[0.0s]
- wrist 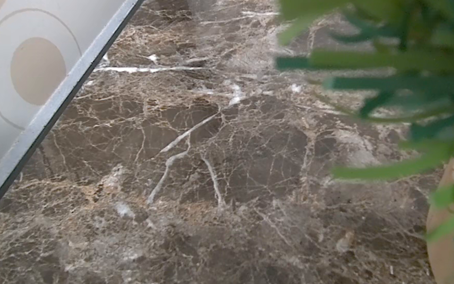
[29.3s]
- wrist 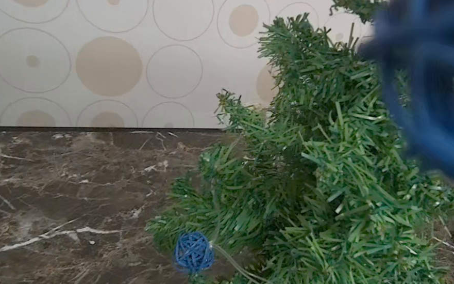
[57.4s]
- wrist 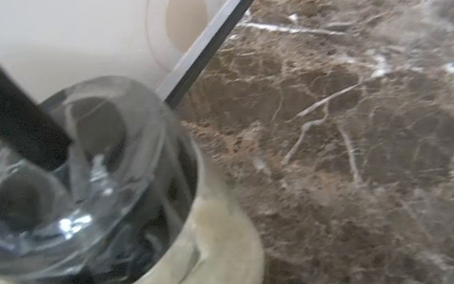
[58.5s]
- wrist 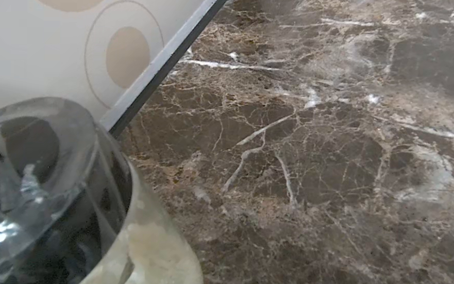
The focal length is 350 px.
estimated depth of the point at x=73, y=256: 4.1 inches
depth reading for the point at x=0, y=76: 10.5 inches
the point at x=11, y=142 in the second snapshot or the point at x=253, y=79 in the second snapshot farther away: the point at x=253, y=79 in the second snapshot
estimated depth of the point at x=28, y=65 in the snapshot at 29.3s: 23.2 inches
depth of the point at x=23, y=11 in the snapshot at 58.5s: 10.6 inches
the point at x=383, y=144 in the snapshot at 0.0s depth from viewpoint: 7.8 inches
